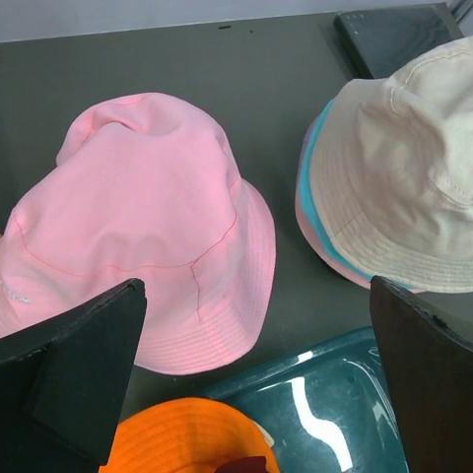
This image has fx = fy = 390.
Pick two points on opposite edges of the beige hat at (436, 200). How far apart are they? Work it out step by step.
Real size: about 20.4 cm
Endpoints: (436, 48), (436, 290)
Size in pixels = 290 - 48 = 242 px
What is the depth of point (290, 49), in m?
0.60
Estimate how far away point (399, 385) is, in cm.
11.7
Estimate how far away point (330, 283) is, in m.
0.50
